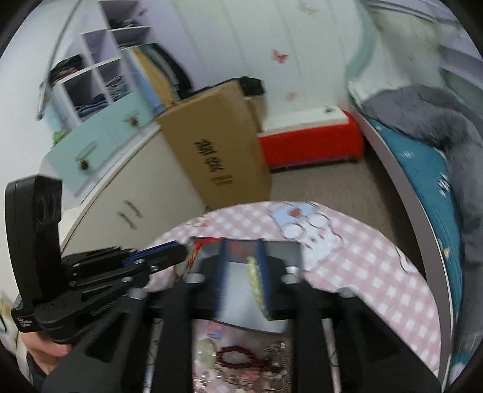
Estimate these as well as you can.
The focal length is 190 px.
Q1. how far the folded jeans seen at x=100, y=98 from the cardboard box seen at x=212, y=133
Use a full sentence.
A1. The segment joining the folded jeans seen at x=100, y=98 and the cardboard box seen at x=212, y=133 has a length of 69 cm.

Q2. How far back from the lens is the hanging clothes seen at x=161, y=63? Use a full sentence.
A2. The hanging clothes seen at x=161, y=63 have a depth from the camera of 99 cm.

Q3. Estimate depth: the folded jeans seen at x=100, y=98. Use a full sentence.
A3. From the lens, the folded jeans seen at x=100, y=98 are about 68 cm away.

